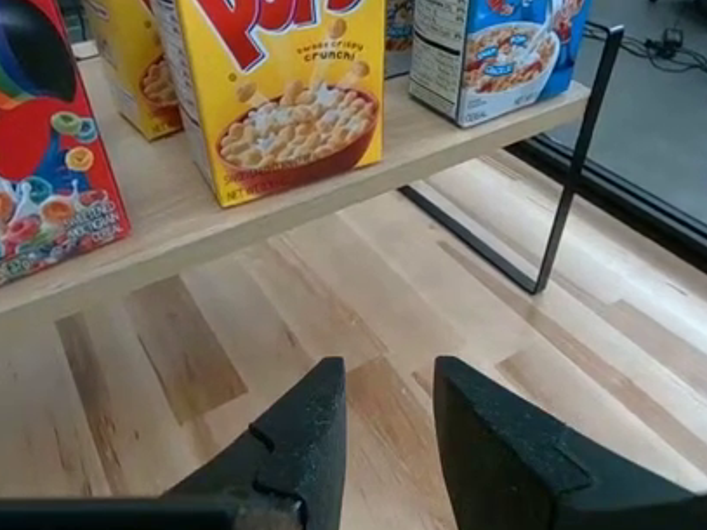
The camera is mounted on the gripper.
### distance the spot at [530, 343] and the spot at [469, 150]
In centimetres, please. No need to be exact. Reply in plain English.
About 15 cm, straight-line.

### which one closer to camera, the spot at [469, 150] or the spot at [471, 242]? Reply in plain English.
The nearer one is the spot at [469, 150].

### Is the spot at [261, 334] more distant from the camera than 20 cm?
Yes

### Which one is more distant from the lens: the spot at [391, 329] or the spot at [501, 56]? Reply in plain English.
Looks like the spot at [391, 329].

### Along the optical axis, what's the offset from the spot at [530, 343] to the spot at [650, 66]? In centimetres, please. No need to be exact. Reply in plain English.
Looks like 246 cm.

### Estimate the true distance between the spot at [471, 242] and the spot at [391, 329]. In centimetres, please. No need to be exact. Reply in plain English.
Estimated: 11 cm.

